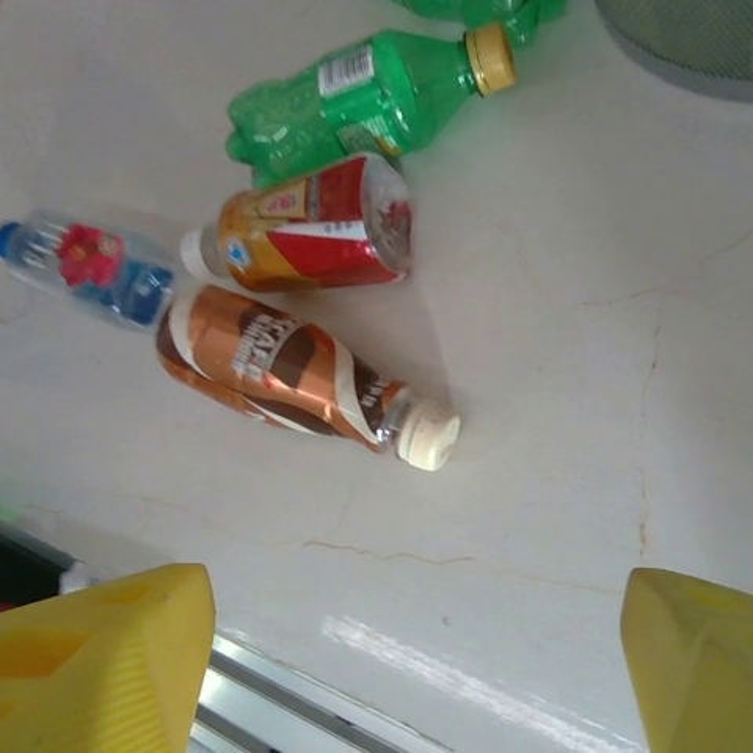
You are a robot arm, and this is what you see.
Measured from the gripper's fingertips, the farther of the red-labelled bottle at (317, 220) and the small blue-capped bottle at (77, 259) is the small blue-capped bottle.
The green bottle at (360, 87) and the brown bottle at (280, 366) differ in distance from the gripper's fingertips, and the farther object is the green bottle.
